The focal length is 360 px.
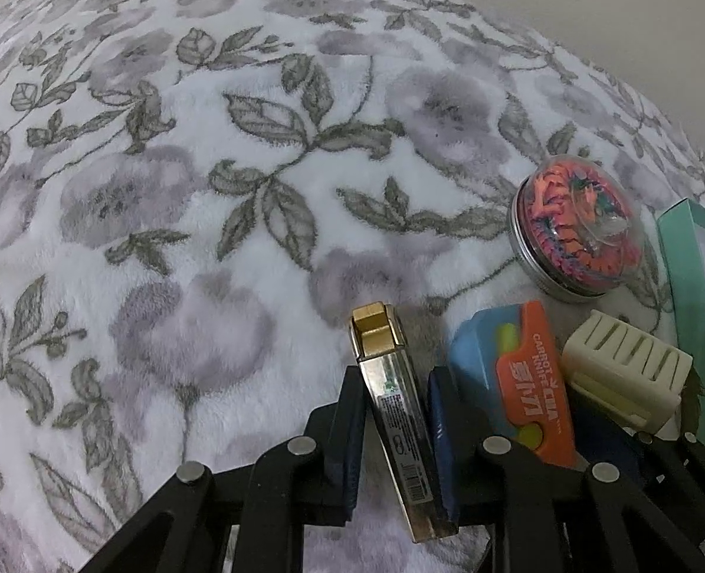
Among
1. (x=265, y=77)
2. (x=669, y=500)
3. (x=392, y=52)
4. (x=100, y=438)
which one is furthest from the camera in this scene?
(x=392, y=52)

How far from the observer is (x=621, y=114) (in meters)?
0.224

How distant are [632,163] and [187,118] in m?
0.285

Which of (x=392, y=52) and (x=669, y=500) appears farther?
(x=392, y=52)

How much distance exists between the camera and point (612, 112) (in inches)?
8.73

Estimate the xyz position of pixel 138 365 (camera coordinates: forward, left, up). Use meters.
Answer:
(0.117, 0.081, -0.029)

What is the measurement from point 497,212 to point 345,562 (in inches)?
6.50

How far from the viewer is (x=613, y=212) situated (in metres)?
0.142

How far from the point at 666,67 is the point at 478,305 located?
370 mm

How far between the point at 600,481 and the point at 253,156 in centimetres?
17.1

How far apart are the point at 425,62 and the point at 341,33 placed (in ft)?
0.194

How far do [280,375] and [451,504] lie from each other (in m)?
0.076

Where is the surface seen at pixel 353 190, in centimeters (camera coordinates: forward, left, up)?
(15.4, 0.0, 4.1)

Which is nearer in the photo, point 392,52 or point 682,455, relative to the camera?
point 682,455

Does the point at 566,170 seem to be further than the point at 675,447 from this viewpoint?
Yes

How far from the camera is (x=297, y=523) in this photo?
0.197 ft

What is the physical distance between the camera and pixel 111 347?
118 mm

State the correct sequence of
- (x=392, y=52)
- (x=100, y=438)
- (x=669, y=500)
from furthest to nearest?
(x=392, y=52), (x=100, y=438), (x=669, y=500)

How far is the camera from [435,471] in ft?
0.326

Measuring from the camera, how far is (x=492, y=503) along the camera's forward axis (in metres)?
0.063

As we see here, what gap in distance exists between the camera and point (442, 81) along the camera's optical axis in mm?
178

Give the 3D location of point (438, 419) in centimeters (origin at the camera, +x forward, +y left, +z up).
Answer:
(9.4, -2.3, -3.7)

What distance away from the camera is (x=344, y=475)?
0.073 meters
